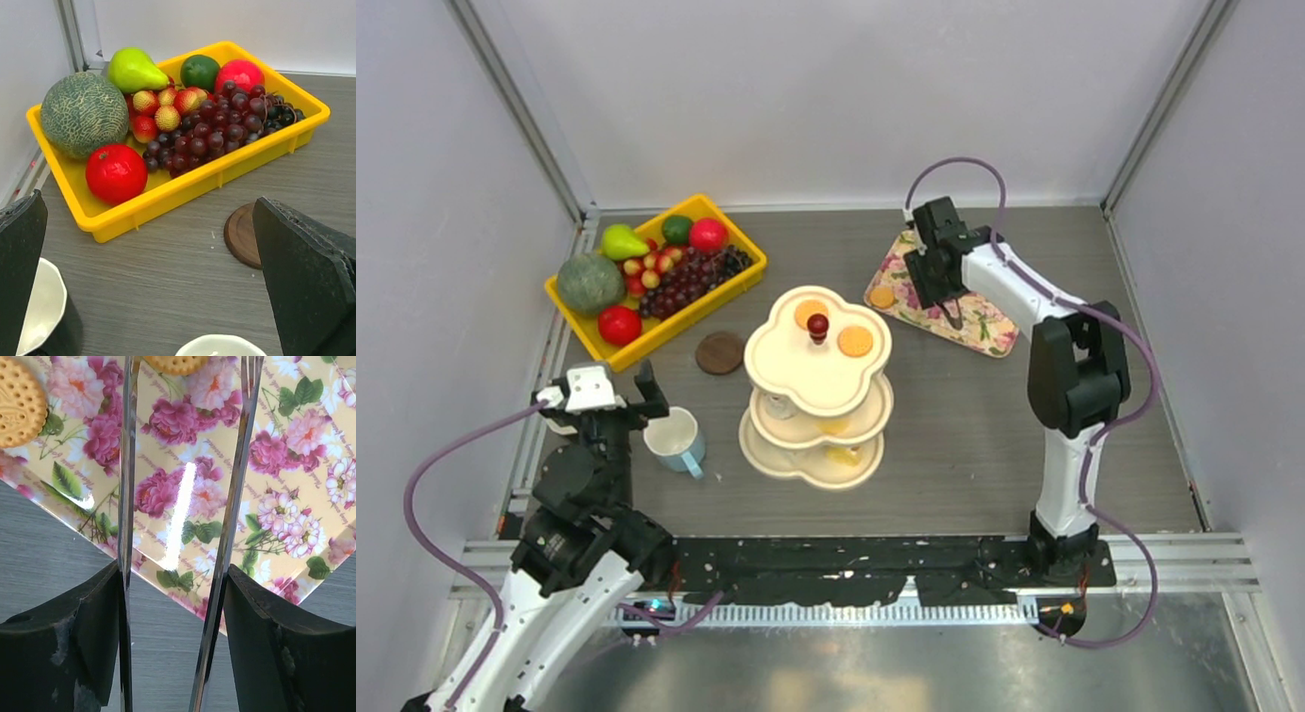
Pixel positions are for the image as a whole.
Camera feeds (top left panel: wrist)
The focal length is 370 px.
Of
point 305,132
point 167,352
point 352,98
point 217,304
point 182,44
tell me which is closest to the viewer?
point 167,352

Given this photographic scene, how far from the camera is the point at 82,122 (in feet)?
1.490

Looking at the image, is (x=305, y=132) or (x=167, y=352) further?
(x=305, y=132)

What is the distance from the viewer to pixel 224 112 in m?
0.465

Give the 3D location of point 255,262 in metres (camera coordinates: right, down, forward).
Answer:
(0.085, 0.093, 0.417)

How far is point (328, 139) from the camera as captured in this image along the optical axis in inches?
22.03

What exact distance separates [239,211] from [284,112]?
164 mm

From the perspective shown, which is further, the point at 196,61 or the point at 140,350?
the point at 196,61

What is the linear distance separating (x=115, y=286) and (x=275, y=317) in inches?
12.13

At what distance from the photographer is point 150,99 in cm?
51.0

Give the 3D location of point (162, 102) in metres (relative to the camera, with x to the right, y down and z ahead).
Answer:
(-0.022, -0.108, 0.521)

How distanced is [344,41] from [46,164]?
0.552m

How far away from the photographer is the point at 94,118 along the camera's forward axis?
0.457 metres

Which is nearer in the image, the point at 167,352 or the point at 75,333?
the point at 75,333

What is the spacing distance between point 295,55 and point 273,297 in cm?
64.4

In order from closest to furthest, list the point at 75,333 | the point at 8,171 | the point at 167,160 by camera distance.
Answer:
the point at 75,333 → the point at 167,160 → the point at 8,171

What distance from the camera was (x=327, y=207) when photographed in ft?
1.565

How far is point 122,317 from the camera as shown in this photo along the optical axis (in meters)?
0.389

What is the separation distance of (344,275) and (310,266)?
0.058 ft

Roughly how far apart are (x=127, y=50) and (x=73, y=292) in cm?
33.0

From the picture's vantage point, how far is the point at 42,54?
621mm

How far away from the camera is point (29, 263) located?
0.127 meters

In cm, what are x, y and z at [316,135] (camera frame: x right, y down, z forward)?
(20.8, -6.4, 56.5)
